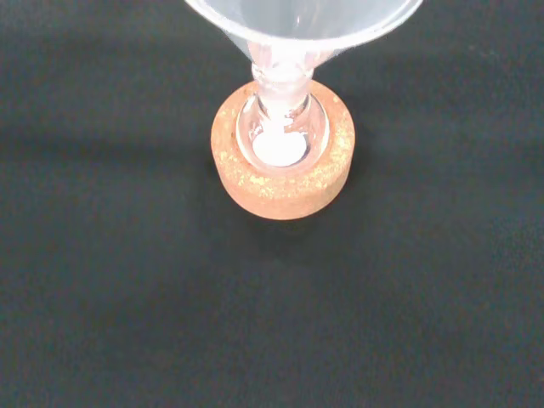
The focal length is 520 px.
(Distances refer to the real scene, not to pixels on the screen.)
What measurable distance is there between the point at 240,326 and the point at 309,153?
0.098 m

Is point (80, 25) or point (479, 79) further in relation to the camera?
point (80, 25)

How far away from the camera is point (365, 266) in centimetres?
28.3

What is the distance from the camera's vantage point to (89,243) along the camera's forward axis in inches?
11.56

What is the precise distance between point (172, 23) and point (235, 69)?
58 mm

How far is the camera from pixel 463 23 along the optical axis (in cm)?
34.2

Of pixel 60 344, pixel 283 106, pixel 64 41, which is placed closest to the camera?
pixel 283 106

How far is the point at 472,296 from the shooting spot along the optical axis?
0.275 metres

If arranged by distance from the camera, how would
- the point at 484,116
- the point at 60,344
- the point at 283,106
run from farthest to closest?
the point at 484,116 > the point at 60,344 > the point at 283,106

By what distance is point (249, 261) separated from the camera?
0.286 meters

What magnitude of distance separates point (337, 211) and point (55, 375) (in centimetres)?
17.2

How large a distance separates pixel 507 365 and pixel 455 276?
50 mm

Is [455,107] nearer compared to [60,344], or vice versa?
[60,344]

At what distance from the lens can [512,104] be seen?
0.318 m

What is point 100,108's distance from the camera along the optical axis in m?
0.328

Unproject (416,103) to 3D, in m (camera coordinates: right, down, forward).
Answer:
(0.087, -0.063, 0.321)

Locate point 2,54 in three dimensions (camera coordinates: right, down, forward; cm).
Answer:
(-18.0, -9.9, 34.6)

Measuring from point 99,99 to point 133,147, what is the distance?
0.141ft

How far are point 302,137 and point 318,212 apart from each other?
0.049 meters

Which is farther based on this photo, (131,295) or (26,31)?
(26,31)

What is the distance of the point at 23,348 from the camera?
0.273m

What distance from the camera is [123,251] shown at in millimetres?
291

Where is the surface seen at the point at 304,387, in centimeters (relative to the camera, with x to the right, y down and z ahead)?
(1.5, 9.1, 26.1)
